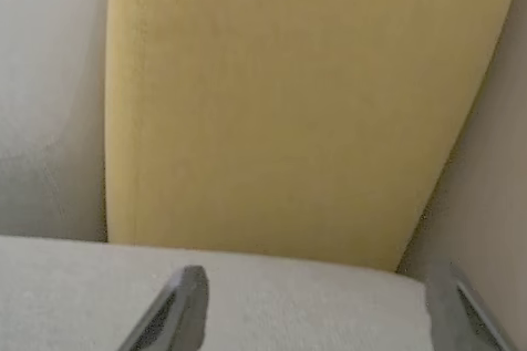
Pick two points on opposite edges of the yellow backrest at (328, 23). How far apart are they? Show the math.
Physical span ≈ 29.6 cm
Endpoints: (110, 4), (496, 38)
Span in pixels = √((496 - 110)² + (38 - 4)²) = 387 px
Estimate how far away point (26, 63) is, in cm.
58.0
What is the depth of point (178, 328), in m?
0.090
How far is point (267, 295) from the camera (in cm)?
37.0
